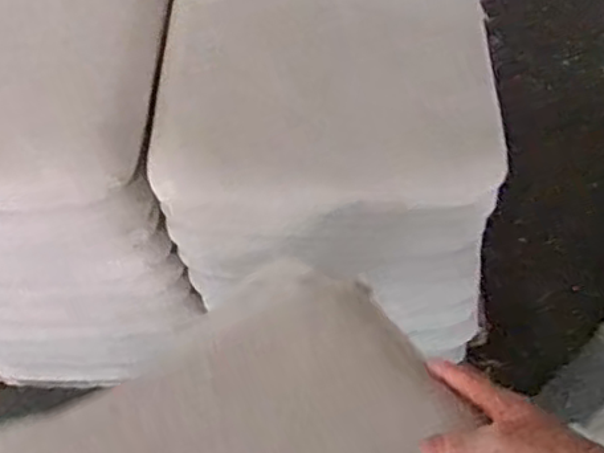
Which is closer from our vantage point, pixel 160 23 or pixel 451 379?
pixel 451 379

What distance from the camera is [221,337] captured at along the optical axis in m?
0.789

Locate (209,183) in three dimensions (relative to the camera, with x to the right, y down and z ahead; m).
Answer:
(-0.114, -0.053, 0.975)

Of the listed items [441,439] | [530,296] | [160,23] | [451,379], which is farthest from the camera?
[530,296]

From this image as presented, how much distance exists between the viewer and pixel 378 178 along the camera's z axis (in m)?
0.964

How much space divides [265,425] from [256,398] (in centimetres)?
3.5

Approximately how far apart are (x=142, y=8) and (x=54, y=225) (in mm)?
311

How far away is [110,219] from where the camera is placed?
1015 millimetres

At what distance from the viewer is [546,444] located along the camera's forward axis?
0.577m

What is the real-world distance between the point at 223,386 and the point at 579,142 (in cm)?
108.8

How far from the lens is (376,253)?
0.994m

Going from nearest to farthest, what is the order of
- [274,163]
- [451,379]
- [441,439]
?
[441,439] < [451,379] < [274,163]

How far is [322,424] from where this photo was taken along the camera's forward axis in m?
0.684

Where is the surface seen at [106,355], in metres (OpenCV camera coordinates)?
(-0.340, 0.225, 1.375)

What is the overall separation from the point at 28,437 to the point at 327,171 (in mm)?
443

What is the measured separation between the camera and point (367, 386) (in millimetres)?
705

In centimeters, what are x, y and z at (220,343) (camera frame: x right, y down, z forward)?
(-8.1, 11.7, 78.3)

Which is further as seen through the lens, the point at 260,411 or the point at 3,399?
the point at 3,399

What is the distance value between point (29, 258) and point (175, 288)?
0.697ft

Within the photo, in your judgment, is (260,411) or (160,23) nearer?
(260,411)

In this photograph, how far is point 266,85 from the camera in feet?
3.110

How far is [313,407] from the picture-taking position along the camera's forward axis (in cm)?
70.2
